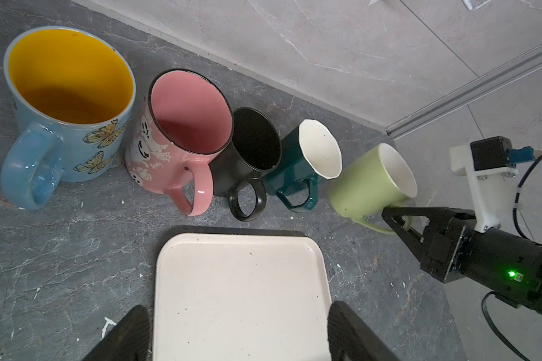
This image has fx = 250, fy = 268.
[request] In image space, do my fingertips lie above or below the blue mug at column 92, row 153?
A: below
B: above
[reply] A
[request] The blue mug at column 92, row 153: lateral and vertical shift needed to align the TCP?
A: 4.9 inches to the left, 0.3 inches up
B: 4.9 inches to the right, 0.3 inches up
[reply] A
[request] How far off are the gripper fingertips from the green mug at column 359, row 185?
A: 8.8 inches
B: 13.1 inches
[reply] B
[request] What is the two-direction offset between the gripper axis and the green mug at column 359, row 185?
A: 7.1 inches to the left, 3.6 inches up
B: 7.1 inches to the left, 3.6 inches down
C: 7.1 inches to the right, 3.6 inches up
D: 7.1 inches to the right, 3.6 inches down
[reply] D
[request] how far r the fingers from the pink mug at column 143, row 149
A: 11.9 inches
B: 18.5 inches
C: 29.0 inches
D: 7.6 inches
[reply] D
